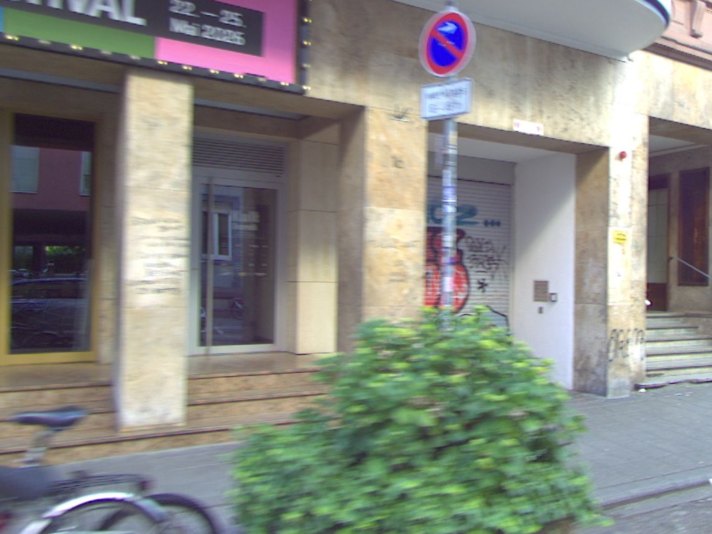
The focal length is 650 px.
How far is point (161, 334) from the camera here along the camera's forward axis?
5.40 m

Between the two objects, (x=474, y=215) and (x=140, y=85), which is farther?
(x=474, y=215)

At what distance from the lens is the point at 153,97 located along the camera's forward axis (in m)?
5.36

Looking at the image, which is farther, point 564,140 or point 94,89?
point 564,140

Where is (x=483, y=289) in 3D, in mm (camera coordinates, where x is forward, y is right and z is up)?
(9135, 1830, -306)

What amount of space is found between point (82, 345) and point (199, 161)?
2491 millimetres

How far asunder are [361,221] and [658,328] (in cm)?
602

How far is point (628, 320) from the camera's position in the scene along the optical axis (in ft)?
26.6

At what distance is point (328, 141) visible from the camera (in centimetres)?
797

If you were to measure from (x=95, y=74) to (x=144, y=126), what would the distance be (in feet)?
2.62

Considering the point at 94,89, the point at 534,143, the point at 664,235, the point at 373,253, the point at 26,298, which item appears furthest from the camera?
the point at 664,235

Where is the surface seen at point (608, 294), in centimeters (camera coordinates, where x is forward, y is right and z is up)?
(769, 308, -32)

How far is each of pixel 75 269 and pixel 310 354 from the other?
9.99 feet

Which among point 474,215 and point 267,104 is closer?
point 267,104

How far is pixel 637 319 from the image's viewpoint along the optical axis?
8.13 metres

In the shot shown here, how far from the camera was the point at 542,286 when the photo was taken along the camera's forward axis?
8.53 m

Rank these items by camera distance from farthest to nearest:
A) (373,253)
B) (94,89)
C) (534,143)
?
(534,143) > (94,89) > (373,253)

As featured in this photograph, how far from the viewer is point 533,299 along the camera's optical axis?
8.72 meters

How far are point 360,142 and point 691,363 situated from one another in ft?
19.7

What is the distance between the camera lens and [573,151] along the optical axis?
26.5ft

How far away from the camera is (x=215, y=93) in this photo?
6149 mm

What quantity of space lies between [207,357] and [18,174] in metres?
3.58

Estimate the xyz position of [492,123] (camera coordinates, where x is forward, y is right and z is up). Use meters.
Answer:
(6.88, 1.47, 1.48)
